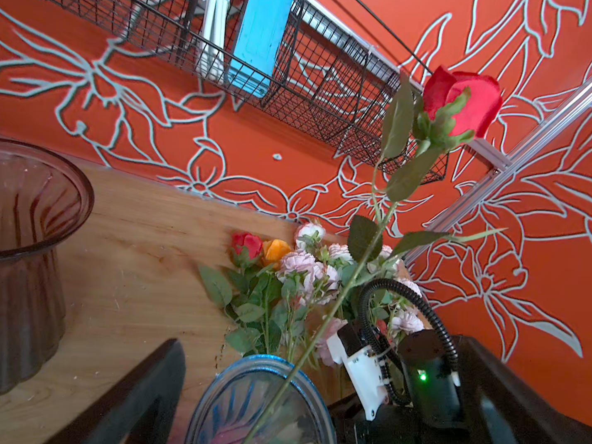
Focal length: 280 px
Sideways distance, fingertips to the brown ribbed vase at pixel (3, 198) (millimetres)? -> Left 231 millimetres.
left or right of the jaws: the red rose at pixel (244, 240) -> Left.
Determine if the end effector, advanced 190 millimetres along its pointing direction, would still be short of the brown ribbed vase at pixel (3, 198). True or false? -> False.
